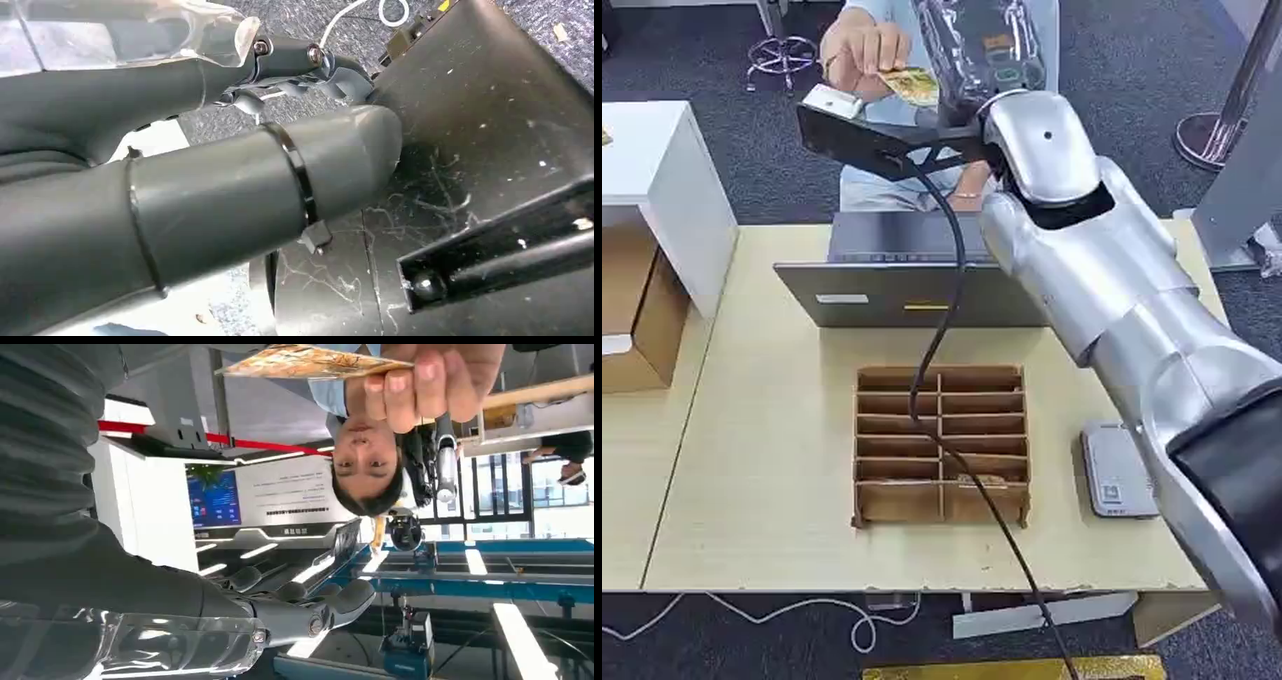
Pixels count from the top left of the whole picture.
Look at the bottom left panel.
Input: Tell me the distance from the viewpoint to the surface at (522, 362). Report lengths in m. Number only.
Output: 2.128
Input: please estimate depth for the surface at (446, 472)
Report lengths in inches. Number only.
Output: 68.3
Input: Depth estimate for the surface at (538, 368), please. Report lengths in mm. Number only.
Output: 2092
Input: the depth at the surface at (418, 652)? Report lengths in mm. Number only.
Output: 1827
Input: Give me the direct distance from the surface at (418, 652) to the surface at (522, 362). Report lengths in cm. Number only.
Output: 212.6
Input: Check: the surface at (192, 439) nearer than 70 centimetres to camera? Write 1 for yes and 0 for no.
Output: 0
